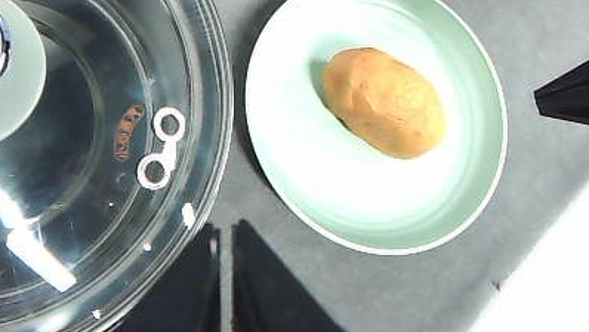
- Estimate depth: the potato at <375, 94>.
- 45 cm
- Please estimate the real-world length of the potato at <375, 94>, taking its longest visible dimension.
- 9 cm
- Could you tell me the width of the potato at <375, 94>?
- 6 cm
